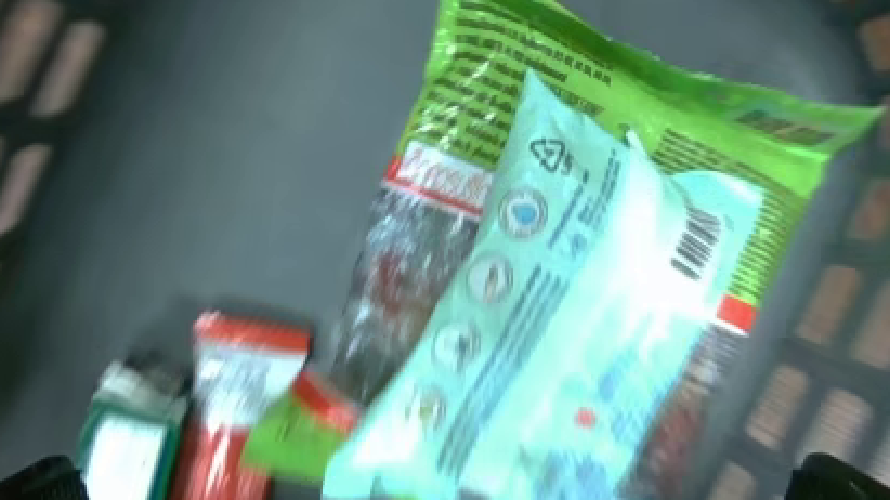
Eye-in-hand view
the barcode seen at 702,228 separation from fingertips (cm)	14
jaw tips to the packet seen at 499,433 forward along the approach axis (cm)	8
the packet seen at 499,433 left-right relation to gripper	right
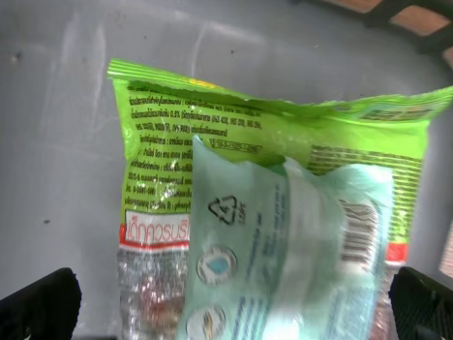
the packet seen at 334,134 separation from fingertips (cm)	8
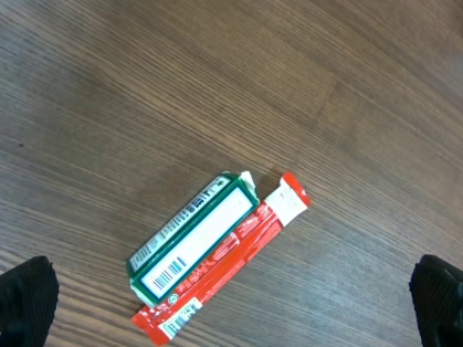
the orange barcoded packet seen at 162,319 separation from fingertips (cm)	18
